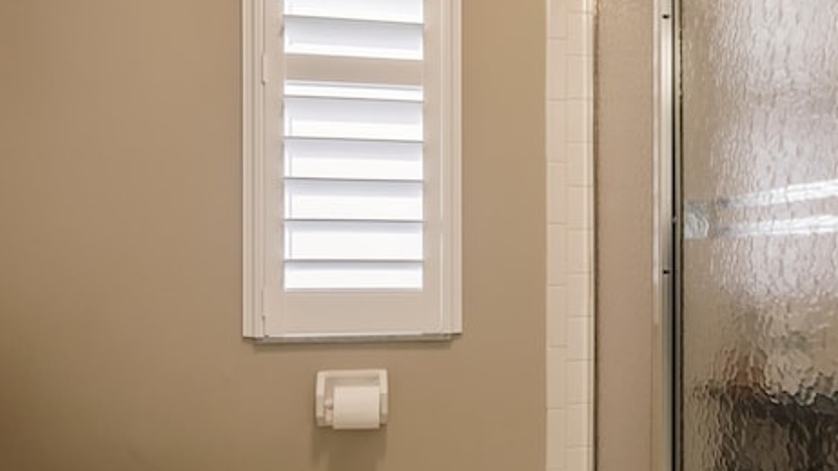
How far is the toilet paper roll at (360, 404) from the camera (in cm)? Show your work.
Endpoints: (332, 407), (381, 407)
Actual span ≈ 10.0 cm
Span in pixels = 381 − 332 = 49 px
Focal length ≈ 650 px
Depth = focal length × actual span ÷ span in pixels = 650 × 10.0 ÷ 49 = 132.7 cm
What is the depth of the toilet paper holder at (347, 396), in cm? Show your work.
Endpoints: (315, 398), (388, 398)
Actual span ≈ 15.3 cm
Span in pixels = 388 − 315 = 73 px
Depth = focal length × actual span ÷ span in pixels = 650 × 15.3 ÷ 73 = 136.2 cm
